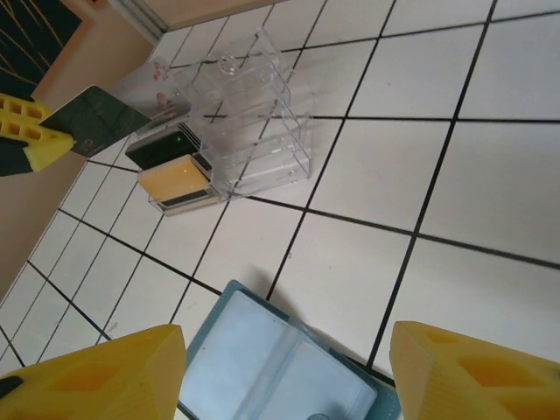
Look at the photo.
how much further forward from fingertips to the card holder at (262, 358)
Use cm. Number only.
11.6
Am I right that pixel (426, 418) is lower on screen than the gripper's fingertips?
yes
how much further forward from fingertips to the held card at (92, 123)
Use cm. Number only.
21.9
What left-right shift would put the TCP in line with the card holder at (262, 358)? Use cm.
left by 1.6
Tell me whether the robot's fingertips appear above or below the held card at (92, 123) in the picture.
below
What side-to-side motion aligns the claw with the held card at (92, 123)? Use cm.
left by 15.8
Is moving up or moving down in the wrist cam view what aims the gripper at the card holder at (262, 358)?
down
